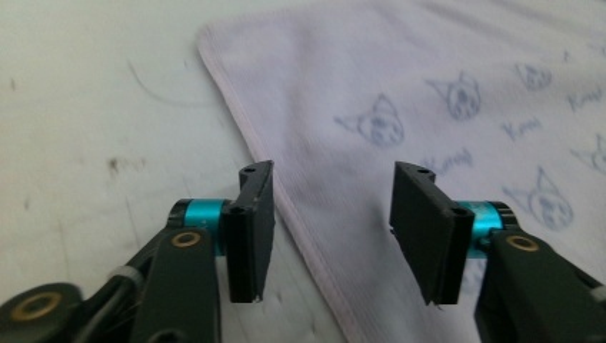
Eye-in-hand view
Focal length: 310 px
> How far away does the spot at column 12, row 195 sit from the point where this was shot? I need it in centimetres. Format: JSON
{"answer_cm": 10.0}
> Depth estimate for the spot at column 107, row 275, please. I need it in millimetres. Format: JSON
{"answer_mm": 92}
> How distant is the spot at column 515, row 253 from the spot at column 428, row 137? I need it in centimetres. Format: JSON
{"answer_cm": 7.3}
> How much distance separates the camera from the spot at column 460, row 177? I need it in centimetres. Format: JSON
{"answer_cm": 12.0}
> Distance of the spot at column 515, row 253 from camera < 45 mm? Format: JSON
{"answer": false}
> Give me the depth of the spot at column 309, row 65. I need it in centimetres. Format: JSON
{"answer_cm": 15.4}
